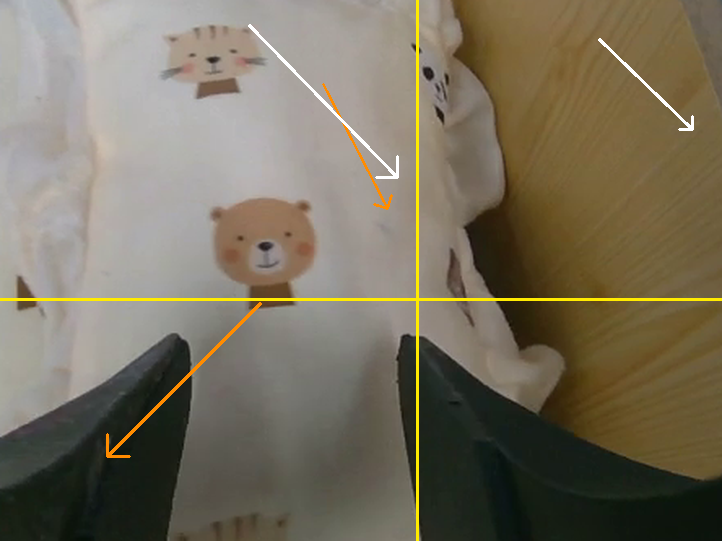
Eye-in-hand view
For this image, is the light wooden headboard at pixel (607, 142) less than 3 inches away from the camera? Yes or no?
no
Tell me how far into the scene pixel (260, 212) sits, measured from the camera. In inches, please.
7 inches
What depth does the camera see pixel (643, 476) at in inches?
3 inches
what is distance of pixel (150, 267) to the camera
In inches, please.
6 inches
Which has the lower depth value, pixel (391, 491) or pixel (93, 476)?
pixel (93, 476)
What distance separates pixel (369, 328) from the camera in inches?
6 inches
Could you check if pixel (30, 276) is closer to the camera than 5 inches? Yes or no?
no
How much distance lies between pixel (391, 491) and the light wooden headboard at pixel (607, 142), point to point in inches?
4 inches
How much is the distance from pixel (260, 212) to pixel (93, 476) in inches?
4 inches
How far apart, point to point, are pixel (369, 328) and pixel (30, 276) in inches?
4 inches
